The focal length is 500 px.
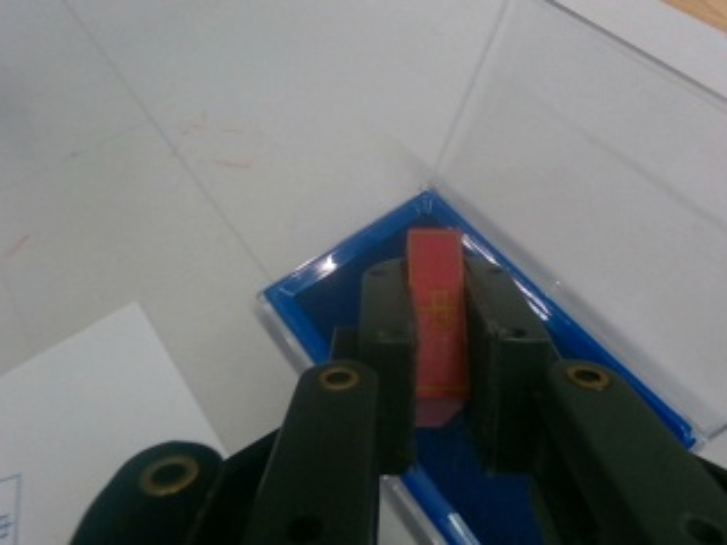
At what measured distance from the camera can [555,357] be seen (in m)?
0.075

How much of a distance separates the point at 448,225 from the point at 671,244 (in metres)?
0.099

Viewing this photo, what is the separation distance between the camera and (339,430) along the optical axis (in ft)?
0.200

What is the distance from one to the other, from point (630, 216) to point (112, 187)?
0.243 m

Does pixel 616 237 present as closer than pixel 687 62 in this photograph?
Yes

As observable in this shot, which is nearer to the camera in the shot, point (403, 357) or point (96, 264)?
point (403, 357)

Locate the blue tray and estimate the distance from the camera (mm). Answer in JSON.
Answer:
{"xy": [303, 298], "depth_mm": 186}

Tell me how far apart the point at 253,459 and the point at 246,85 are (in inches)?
10.00

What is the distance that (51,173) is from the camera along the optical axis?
0.252 metres

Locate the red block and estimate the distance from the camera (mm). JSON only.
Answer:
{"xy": [435, 312], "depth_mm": 94}

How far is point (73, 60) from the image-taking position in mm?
300

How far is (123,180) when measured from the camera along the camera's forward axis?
24.7 cm

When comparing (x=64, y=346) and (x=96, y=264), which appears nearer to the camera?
(x=64, y=346)

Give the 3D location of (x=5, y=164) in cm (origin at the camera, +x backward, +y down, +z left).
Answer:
(-25.7, -5.5, 18.1)

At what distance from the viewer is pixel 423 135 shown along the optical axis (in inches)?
9.86

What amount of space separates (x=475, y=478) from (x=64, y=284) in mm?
184

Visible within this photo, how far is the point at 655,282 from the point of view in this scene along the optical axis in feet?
0.646

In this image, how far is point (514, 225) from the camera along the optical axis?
0.217m

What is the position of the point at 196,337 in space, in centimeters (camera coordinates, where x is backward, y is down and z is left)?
(-19.9, 2.6, 6.6)
